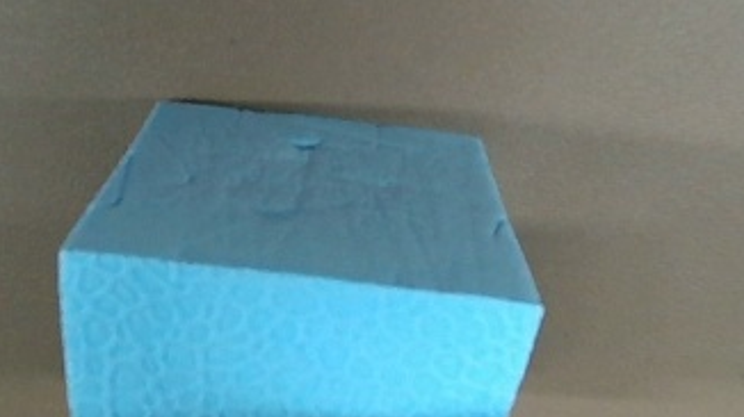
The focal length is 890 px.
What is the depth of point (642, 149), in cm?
16.0
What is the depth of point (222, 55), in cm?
15.8
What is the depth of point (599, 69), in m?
0.15
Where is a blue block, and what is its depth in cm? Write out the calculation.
Location: (300, 297)
Opposite edges: (64, 356), (511, 400)
Apparent size = √((511 − 64)² + (400 − 356)²) = 449 px
Real size ≈ 5.8 cm
Distance = focal length × real size ÷ apparent size = 890 × 5.8 ÷ 449 = 11.5 cm
